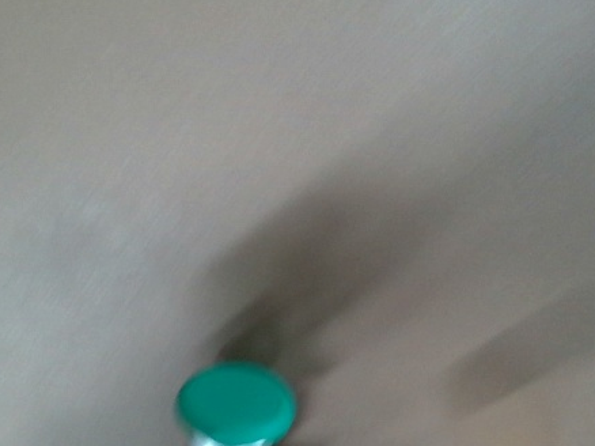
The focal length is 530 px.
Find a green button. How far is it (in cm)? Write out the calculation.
Location: (239, 404)
Endpoints: (177, 403), (295, 403)
Size in pixels = 295 − 177 = 118 px
Real size ≈ 3.8 cm
Distance = focal length × real size ÷ size in pixels = 530 × 3.8 ÷ 118 = 17.1 cm
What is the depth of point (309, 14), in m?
0.142
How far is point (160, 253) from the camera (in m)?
0.174
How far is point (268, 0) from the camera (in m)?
0.142
